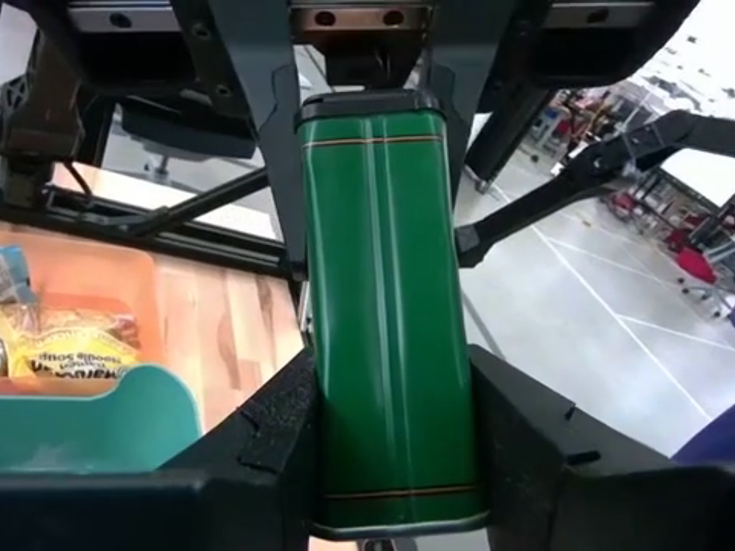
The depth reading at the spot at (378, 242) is 3.6 in.
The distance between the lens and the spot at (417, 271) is 3.5 in.
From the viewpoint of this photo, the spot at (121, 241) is 24.7 in away.
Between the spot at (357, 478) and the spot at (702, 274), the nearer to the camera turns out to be the spot at (357, 478).
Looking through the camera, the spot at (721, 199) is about 195.0 in away.
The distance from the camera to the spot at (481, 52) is 5.0 in.
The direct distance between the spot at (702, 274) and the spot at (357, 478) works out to 234.4 in.
